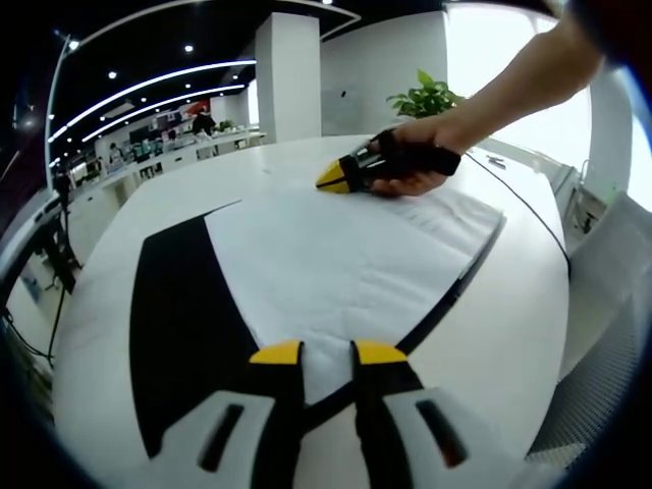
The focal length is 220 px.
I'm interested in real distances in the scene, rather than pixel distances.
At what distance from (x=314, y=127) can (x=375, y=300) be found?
3143 millimetres

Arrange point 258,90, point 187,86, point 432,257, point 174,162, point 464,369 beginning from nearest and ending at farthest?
point 464,369 → point 432,257 → point 174,162 → point 258,90 → point 187,86

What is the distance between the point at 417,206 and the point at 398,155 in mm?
72

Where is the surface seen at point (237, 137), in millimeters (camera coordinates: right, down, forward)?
(-1080, -1291, 2187)

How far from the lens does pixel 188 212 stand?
308 millimetres

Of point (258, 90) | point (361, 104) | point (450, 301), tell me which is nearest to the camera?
point (450, 301)

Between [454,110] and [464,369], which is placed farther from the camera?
[454,110]

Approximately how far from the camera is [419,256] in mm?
183

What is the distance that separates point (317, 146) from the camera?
802 millimetres

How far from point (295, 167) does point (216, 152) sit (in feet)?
14.669

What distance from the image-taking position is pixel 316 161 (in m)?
0.538

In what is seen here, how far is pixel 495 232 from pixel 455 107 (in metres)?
0.177

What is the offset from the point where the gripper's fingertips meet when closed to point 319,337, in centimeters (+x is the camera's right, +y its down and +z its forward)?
(-0.9, 0.0, 1.0)

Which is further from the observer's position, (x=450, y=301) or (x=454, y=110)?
(x=454, y=110)

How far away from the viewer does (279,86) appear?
2152 mm

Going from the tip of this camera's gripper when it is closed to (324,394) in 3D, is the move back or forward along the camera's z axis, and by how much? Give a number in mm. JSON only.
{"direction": "back", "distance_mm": 20}

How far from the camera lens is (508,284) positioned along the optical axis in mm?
151

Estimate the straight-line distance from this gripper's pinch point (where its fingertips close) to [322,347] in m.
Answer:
0.009

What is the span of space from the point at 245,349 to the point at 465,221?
270mm

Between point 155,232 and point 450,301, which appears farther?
point 155,232

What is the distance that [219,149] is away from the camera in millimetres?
3875

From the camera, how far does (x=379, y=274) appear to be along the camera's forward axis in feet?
0.554

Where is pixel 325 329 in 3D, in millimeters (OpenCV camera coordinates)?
(-1, 55, 131)

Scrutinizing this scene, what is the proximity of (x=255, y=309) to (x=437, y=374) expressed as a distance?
0.132 m

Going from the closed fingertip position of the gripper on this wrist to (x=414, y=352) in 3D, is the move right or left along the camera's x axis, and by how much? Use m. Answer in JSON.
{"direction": "right", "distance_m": 0.051}

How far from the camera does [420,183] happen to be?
254 mm

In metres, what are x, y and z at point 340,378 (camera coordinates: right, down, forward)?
(0.007, 0.075, 0.103)
